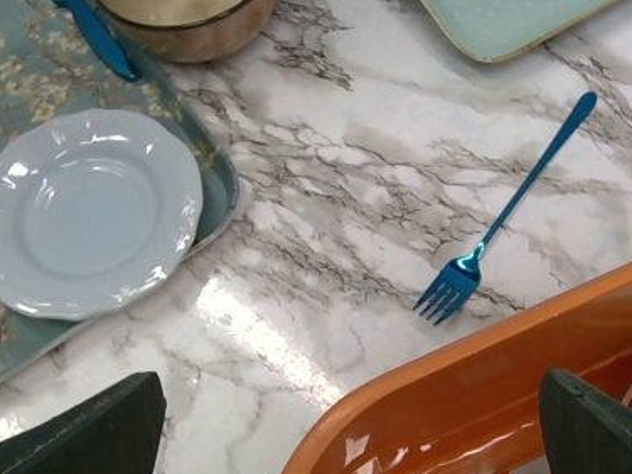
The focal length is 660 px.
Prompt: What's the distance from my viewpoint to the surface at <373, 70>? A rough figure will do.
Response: 492 mm

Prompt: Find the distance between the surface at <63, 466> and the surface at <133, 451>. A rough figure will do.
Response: 29 mm

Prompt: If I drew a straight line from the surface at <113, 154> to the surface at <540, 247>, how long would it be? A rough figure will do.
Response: 286 mm

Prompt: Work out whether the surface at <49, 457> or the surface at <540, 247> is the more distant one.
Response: the surface at <540, 247>

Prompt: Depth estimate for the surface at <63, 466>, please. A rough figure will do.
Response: 103 mm

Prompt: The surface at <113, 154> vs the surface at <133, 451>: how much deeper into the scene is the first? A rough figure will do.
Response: 326 mm

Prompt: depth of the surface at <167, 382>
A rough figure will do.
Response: 402 mm

